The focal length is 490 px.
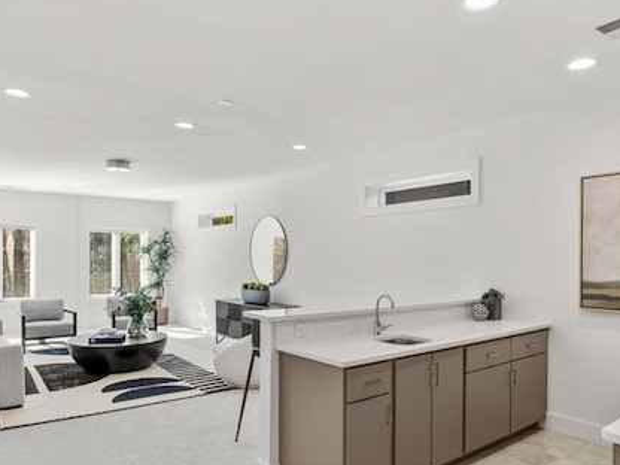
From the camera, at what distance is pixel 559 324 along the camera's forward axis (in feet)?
12.3

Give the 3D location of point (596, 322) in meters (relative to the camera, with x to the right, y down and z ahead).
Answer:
(2.16, 0.68, 3.54)

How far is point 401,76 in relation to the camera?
3.27 m

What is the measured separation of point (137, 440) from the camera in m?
3.64

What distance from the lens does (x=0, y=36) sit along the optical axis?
109 inches

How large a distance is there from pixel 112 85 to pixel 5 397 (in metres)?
2.98

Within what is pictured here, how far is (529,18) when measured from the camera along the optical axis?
2.47m

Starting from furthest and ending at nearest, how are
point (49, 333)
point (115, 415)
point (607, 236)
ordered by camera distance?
1. point (49, 333)
2. point (115, 415)
3. point (607, 236)

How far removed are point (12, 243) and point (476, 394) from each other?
8.56 meters

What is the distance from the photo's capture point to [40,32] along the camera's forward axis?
2.70 metres

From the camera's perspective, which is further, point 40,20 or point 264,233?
point 264,233

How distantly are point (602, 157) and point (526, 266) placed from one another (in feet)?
3.29

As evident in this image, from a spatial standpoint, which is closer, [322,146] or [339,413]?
[339,413]

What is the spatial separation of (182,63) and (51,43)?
0.70 m

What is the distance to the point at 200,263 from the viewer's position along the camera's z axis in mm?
9198

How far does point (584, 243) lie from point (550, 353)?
93 centimetres

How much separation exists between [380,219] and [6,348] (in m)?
3.80

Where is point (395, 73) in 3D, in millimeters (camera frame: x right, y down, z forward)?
(563, -1026, 3218)

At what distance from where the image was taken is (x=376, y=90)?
3.53m

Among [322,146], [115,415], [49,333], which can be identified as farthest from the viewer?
[49,333]

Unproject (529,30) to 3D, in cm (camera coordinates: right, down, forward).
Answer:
(116, -106, 259)

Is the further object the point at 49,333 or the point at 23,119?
the point at 49,333

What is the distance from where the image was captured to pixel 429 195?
5002 mm
